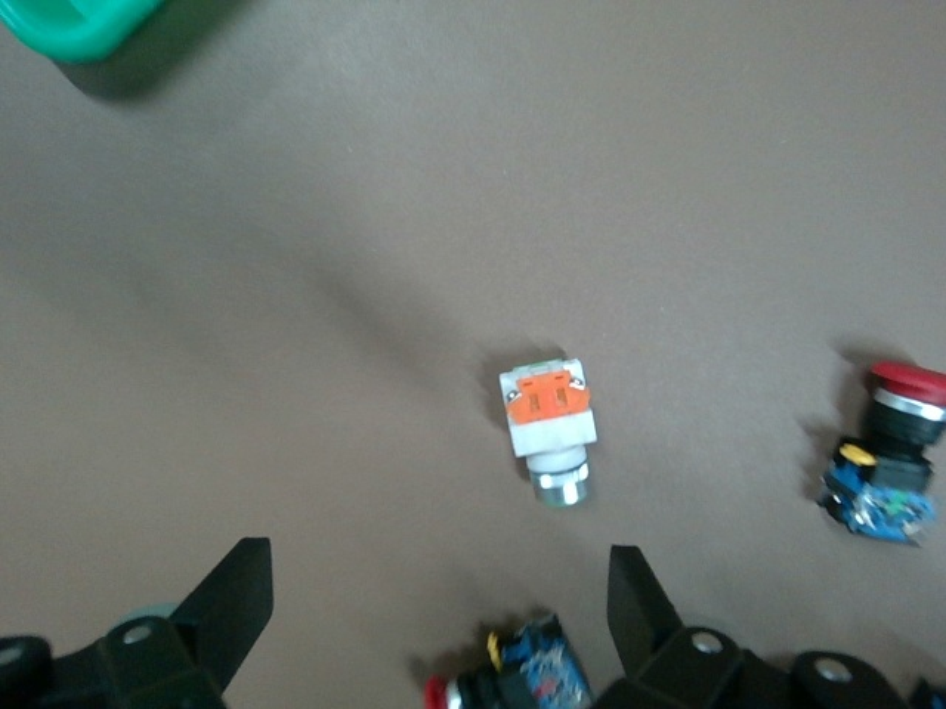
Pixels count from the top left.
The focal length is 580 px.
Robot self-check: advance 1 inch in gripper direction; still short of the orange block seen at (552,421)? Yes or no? yes
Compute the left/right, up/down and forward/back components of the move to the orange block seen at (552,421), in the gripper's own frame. 0.042 meters right, 0.029 meters up and 0.086 meters forward
